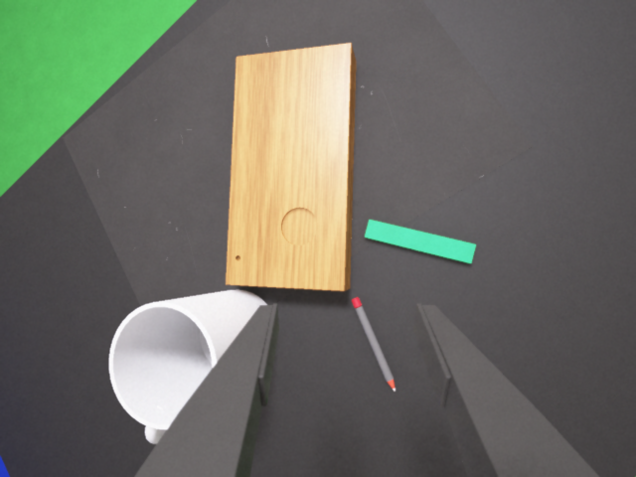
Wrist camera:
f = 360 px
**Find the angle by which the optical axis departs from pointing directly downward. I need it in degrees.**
15 degrees

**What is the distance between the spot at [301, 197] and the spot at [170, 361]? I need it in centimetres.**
18.6 centimeters

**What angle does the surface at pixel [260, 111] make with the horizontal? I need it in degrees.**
0 degrees

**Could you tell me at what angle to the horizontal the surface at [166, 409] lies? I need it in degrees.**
90 degrees

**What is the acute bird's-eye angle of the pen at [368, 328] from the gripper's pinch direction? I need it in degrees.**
66 degrees

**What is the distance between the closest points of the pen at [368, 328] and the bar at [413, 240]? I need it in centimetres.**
5.5 centimeters

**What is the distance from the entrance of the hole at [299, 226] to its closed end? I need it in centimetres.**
0.3 centimeters

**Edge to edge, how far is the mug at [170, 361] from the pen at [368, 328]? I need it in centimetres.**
7.9 centimeters

